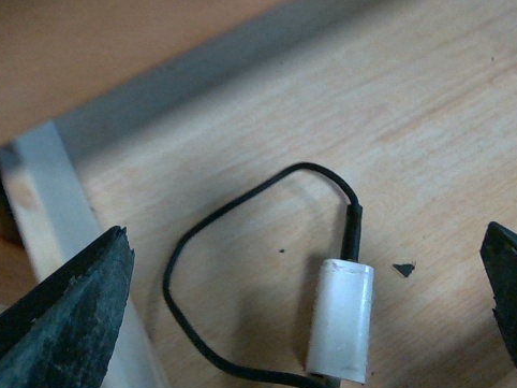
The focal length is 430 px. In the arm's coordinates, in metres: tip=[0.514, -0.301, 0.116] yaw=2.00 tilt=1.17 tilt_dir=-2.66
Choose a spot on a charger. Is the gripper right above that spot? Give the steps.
Charger: at (340, 317)
Where the gripper would land: (301, 363)
Offset right in the image: about 0.017 m
Offset up in the image: about 0.010 m
Image right, in the arm's axes = (cos(yaw), sin(yaw)) = (cos(2.00), sin(2.00)) = (-0.416, 0.909)
Image up, in the arm's axes = (-sin(yaw), cos(yaw)) = (-0.909, -0.416)
Move = offset right * image right + offset up * image up = 0.017 * (-0.416, 0.909) + 0.010 * (-0.909, -0.416) = (-0.016, 0.011) m
Goal = tip + move = (0.514, -0.301) + (-0.016, 0.011) = (0.498, -0.290) m
Length of the move = sqrt((-0.016)^2 + 0.011^2) = 0.019 m
Lined up (within 0.02 m)? 0.019 < 0.02, so yes
